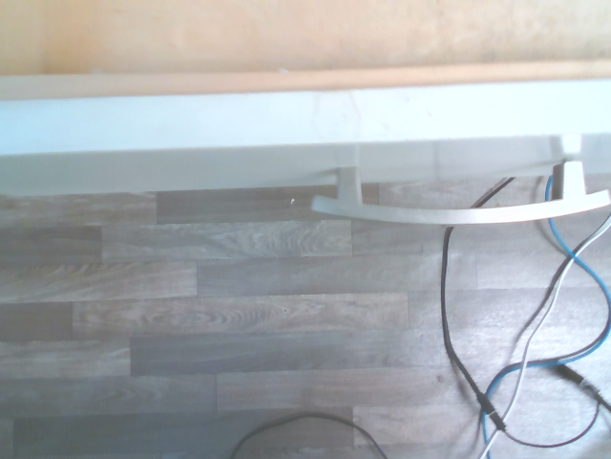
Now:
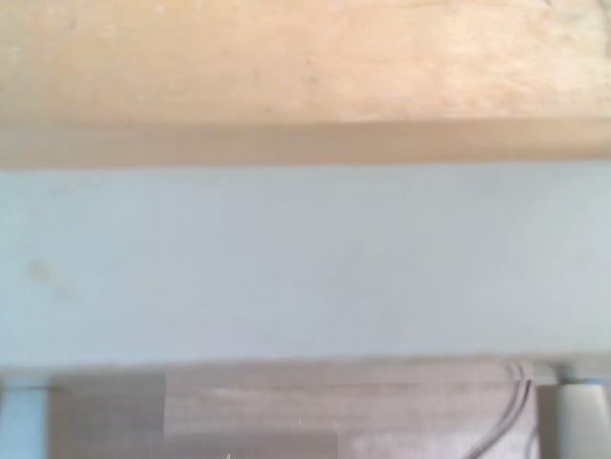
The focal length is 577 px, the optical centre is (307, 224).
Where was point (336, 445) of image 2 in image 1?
[381, 188]
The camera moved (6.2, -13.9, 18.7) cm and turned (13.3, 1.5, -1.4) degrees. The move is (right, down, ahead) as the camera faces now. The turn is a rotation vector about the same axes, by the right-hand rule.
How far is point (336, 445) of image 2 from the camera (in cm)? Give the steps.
Same point in image 1: (381, 188)
Lens distortion: small
Corrected for the turn = (381, 188) rotated by (-13.3, -1.5, 1.4) degrees = (366, 325)
Shift in y = 325 − 445 = -120 px
Pixels from centre = 325 − 224 = 101 px
Depth = (focal length × move down − pixels from centre × move ahead) ÷ shift = (577 × (-13.9) − 101 × 18.7) ÷ (-120) = (-8020.3 − 1888.7) ÷ (-120) = -9909 ÷ (-120) = 82.6 cm
